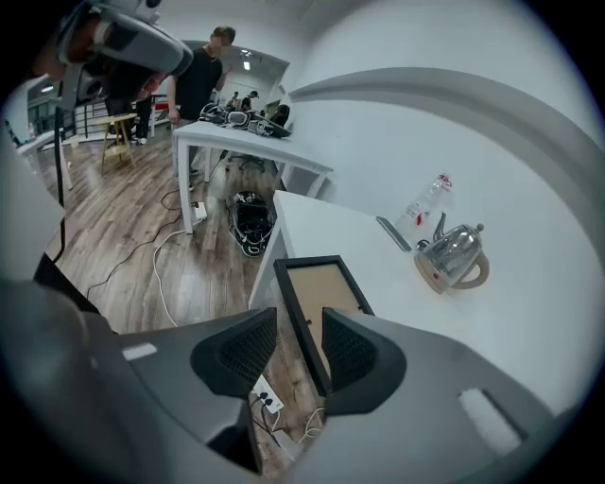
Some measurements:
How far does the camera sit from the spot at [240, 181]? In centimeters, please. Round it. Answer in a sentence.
Looking through the camera, the spot at [240, 181] is about 207cm away.
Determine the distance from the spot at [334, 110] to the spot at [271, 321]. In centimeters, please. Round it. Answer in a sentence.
The estimated distance from the spot at [271, 321] to the spot at [334, 110] is 176cm.
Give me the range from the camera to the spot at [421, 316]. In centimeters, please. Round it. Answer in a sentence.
The distance from the camera to the spot at [421, 316] is 23cm.
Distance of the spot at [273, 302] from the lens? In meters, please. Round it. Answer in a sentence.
The depth of the spot at [273, 302] is 0.93m.
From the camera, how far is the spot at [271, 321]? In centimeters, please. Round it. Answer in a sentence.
The camera sees the spot at [271, 321] at a depth of 9cm.
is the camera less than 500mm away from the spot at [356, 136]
No
